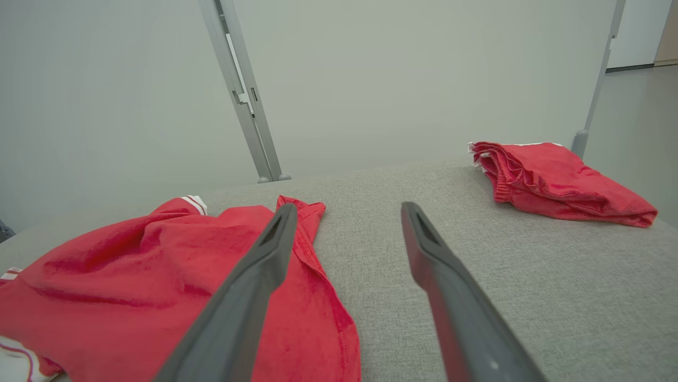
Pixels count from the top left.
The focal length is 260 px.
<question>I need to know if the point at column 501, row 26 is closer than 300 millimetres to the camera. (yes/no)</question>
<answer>no</answer>
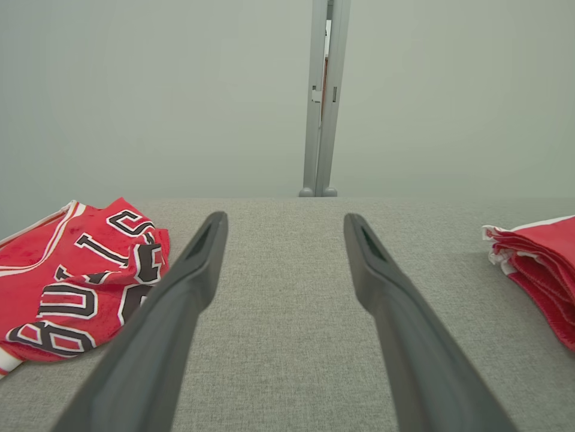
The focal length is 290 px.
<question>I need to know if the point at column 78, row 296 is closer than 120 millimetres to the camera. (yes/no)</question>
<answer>no</answer>
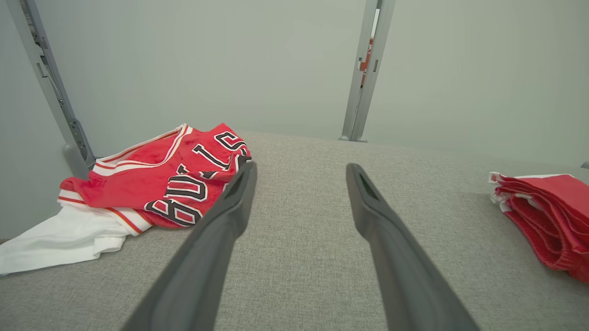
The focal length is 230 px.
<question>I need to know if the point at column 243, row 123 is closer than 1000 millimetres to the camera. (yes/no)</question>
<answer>yes</answer>
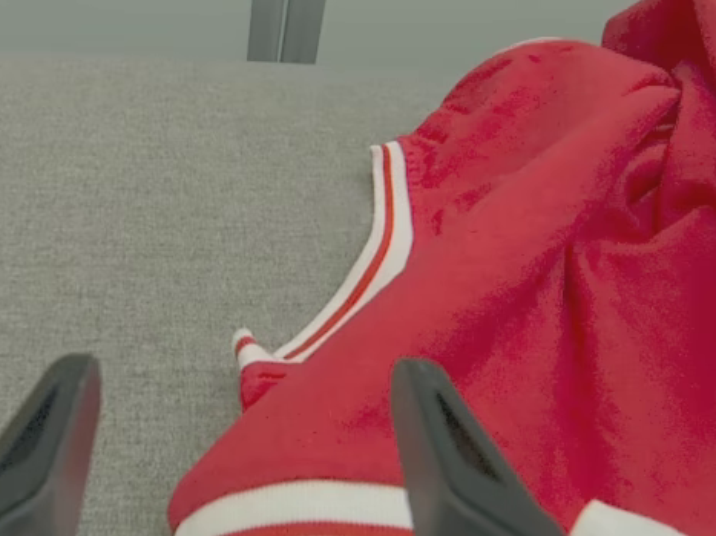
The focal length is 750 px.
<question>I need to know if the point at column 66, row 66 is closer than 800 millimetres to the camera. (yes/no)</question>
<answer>yes</answer>
